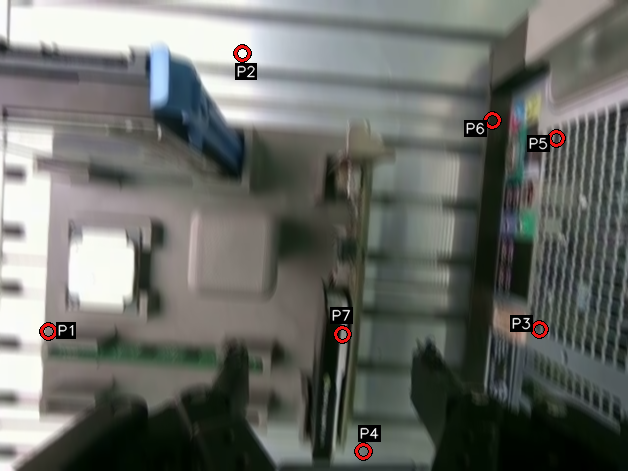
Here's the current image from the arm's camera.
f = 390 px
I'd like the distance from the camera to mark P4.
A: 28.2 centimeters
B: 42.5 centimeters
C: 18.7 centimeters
A
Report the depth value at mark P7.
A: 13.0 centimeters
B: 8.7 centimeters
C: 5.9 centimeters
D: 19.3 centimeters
D
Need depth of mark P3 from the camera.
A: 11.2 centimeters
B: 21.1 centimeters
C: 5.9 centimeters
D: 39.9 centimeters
B
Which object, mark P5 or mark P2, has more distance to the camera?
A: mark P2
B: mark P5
A
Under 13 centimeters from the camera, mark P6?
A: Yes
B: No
B
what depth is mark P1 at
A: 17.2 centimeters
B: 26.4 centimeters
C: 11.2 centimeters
B
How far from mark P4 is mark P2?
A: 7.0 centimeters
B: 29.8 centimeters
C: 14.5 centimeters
B
